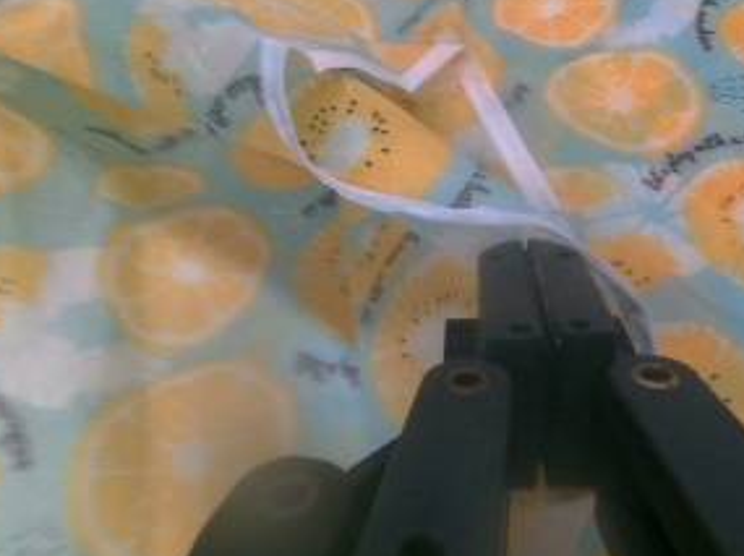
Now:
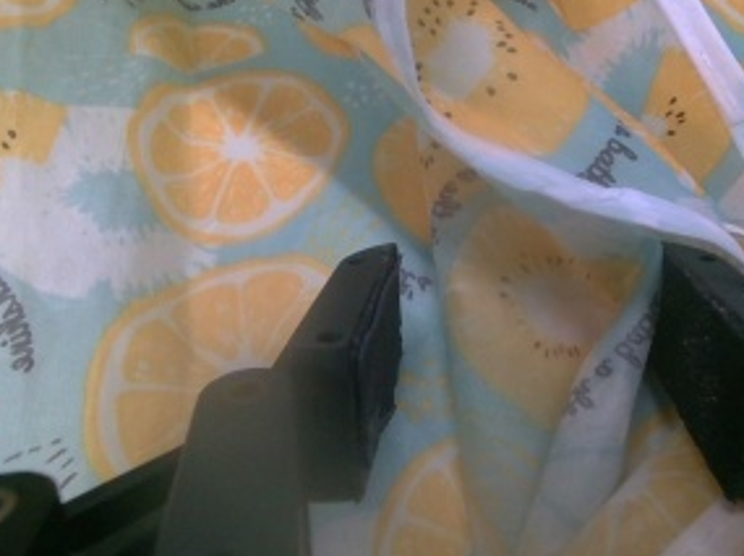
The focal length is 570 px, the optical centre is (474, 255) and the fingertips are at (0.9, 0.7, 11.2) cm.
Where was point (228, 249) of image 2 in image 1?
[179, 356]
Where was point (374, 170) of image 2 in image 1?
[293, 282]
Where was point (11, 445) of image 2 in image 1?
[12, 528]
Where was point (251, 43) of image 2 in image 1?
[194, 181]
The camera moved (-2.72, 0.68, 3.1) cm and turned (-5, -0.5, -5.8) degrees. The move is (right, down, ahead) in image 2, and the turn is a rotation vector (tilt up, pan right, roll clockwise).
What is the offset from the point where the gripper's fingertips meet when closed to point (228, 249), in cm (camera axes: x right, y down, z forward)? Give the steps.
Same point in image 1: (179, 356)
Lens distortion: small
With the camera's turn undone = (179, 356) rotated by (5, 0.5, 5.8) degrees = (182, 276)
Disparity in x = 182 - 228 = -46 px
Pixels from centre = 182 - 474 = -292 px
Depth = (focal length × move right - pixels from centre × move ahead) / disparity = (570 × (-2.72) - (-292) × 3.1) / (-46) = (-1550.4 - (-905.2)) / (-46) = -645.2 / (-46) = 14.0 cm
Right of the camera = (x - centre x) × depth / focal length = (228 - 474) × 14.0 / 570 = -6.0 cm
Down from the camera = (y - centre y) × depth / focal length = (249 - 255) × 14.0 / 570 = -0.1 cm
From the fingertips = (right, down, depth) - fingertips = (-6.0, -0.1, 14.0) - (0.9, 0.7, 11.2) = (-6.9, -0.8, 2.8) cm
Between the fingers? no
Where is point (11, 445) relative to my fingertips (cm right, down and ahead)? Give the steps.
Same point in image 1: (12, 528)
Lens distortion: small, but the shift is too small to rely on once the turn is undone
Estimated depth ≈ 10.4 cm
Right of the camera = (x - centre x) × depth / focal length = (11 - 474) × 10.4 / 570 = -8.4 cm
Down from the camera = (y - centre y) × depth / focal length = (445 - 255) × 10.4 / 570 = 3.5 cm
From the fingertips = (right, down, depth) - fingertips = (-8.4, 3.5, 10.4) - (0.9, 0.7, 11.2) = (-9.3, 2.8, -0.8) cm
Between the fingers? no
